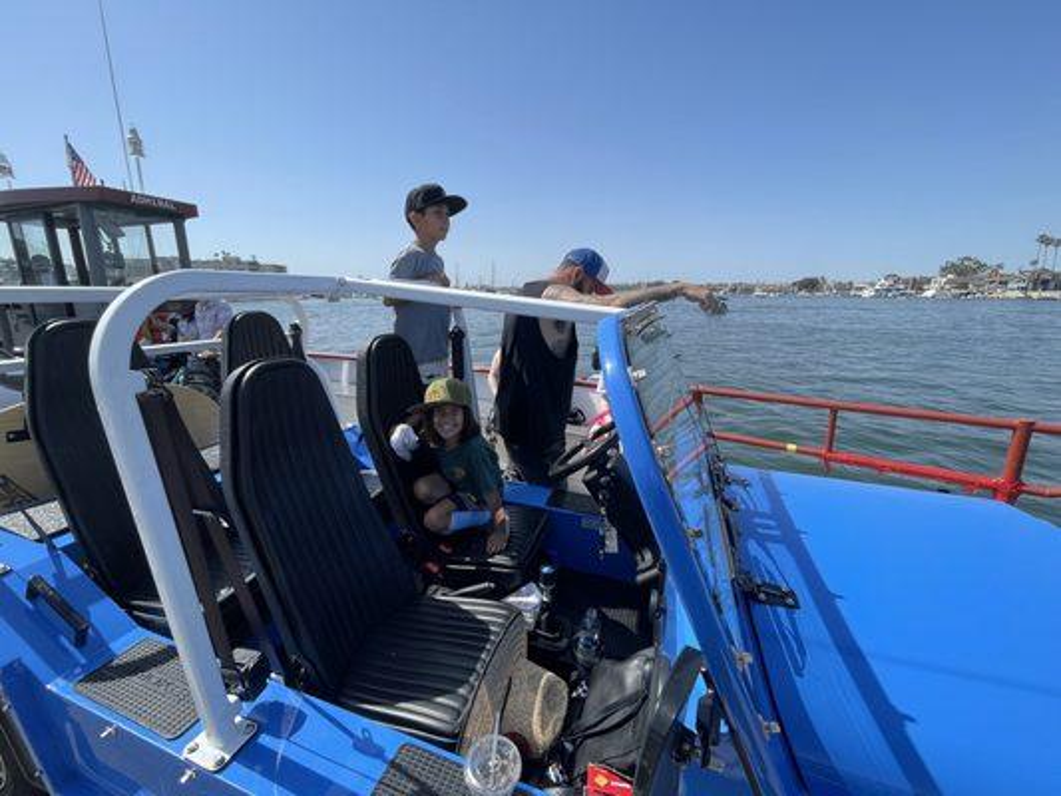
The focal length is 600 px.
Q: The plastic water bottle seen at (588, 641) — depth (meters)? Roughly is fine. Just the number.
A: 1.6
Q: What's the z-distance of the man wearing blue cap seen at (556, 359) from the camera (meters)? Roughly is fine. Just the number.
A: 2.5
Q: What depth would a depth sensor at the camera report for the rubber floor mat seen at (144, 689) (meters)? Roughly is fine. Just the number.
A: 1.3
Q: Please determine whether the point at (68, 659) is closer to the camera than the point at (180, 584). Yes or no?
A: no
